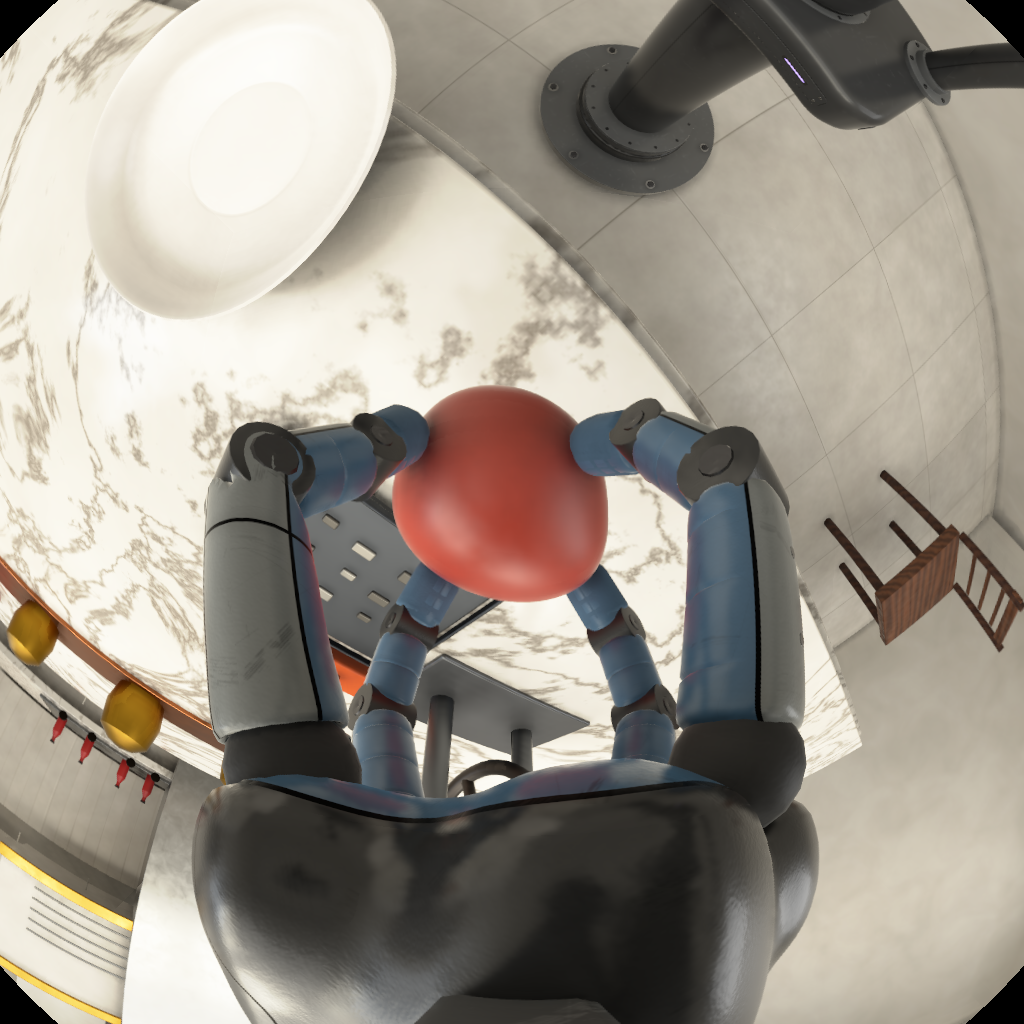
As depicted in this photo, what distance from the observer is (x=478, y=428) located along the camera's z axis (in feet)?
0.371

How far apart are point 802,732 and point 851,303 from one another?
4.484 feet

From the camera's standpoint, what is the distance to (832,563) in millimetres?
1678

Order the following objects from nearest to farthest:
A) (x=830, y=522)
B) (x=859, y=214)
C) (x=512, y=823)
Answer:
(x=512, y=823), (x=859, y=214), (x=830, y=522)

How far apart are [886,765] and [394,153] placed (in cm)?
316.4

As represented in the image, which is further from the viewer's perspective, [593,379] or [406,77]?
[406,77]

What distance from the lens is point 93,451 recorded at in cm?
26.2

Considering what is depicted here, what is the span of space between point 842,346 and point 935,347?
64.5 cm

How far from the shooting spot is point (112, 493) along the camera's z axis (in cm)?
29.3

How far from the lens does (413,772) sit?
95 mm

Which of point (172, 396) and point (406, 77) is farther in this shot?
point (406, 77)

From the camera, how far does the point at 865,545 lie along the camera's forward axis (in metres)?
1.617

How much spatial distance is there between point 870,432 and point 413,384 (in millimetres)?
1874

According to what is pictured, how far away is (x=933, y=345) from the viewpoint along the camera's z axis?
0.985 m

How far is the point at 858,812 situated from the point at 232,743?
10.041 ft

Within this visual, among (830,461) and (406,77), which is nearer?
(406,77)

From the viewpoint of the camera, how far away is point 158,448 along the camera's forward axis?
268 millimetres

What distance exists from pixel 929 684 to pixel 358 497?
10.377ft

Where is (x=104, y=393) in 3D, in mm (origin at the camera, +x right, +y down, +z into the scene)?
(-368, -107, 231)

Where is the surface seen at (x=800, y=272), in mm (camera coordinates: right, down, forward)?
(922, -765, 933)

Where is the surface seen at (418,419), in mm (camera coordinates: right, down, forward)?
(-26, -26, 113)

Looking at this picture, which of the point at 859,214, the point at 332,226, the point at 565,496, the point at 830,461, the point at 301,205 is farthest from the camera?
the point at 830,461

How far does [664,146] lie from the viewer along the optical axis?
670 mm
